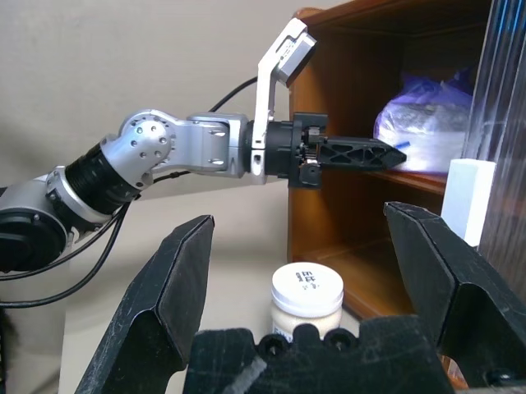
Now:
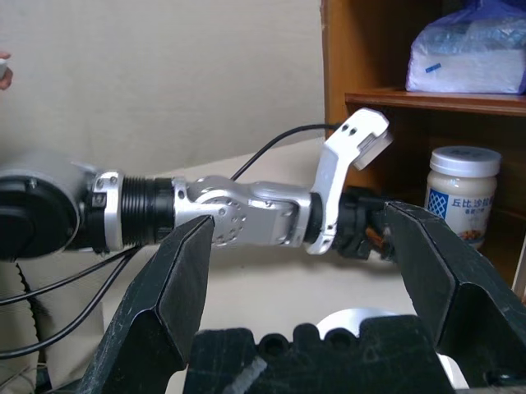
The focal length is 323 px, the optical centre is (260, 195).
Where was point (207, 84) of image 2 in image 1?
hidden
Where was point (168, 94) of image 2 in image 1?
hidden
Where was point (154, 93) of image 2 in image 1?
hidden
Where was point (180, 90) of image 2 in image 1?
hidden
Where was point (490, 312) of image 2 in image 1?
on the gripper
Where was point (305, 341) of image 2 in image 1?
on the gripper
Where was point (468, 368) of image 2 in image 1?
on the gripper
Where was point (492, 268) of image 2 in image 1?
on the gripper
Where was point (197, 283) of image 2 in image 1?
on the gripper
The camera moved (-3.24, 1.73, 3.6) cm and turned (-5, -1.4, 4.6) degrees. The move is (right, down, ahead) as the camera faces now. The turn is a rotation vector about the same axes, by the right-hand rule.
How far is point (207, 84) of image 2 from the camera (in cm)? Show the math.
In image 1: hidden, so can't triangulate
Depth ≈ 96.5 cm
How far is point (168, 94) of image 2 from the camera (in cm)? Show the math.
In image 1: hidden, so can't triangulate
Depth ≈ 93.2 cm
